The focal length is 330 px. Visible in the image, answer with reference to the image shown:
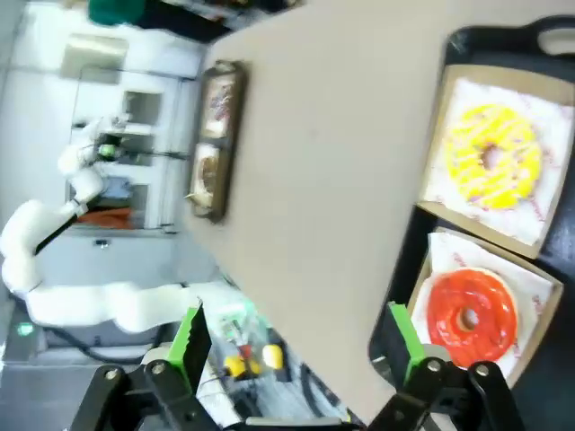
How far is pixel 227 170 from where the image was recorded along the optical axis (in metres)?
0.720

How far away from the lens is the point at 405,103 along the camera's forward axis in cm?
34.9

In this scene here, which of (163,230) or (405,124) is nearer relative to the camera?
(405,124)

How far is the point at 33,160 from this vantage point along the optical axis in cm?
319.3

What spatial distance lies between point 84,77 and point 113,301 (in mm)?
3880

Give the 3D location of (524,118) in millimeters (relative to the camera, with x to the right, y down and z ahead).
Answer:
(194, -87, 209)

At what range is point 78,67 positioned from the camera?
3206 mm

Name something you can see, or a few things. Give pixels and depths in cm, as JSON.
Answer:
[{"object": "red donut", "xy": [467, 309], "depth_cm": 24.8}, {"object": "yellow donut", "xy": [491, 156], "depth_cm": 23.3}]

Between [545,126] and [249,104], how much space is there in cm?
58.7

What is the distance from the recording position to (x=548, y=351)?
8.00 inches

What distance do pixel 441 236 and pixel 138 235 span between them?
4397 millimetres

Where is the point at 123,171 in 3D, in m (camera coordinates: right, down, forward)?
(-2.127, -0.674, 3.814)

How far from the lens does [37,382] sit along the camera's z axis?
2.914 m

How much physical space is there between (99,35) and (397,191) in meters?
4.524

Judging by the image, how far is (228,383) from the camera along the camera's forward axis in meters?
1.012

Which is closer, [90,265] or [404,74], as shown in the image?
[404,74]

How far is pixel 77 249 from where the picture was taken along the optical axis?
372.1 cm

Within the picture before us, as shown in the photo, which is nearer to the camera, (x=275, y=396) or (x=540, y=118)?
(x=540, y=118)
